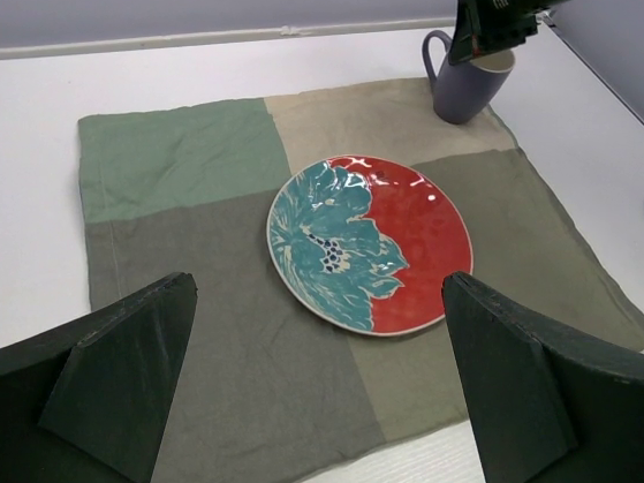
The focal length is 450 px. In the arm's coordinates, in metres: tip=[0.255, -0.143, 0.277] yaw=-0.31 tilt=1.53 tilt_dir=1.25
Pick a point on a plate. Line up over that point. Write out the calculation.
Plate: at (365, 239)
Going straight down, the gripper lands at: (271, 440)
Gap right in the picture ≈ 0.084 m
Gap up in the picture ≈ 0.198 m
Picture right, in the arm's axes = (cos(yaw), sin(yaw)) = (cos(-0.31), sin(-0.31)) = (0.952, -0.305)
Picture up, in the arm's axes = (-sin(yaw), cos(yaw)) = (0.305, 0.952)
Move = gap right · picture right + gap up · picture up = 0.084 · (0.952, -0.305) + 0.198 · (0.305, 0.952) = (0.140, 0.163) m
Goal = tip + move = (0.255, -0.143) + (0.140, 0.163) = (0.395, 0.020) m
Length of the move = √(0.140² + 0.163²) = 0.215 m
Lined up already (within 0.02 m)? 0.215 ≥ 0.02, so no
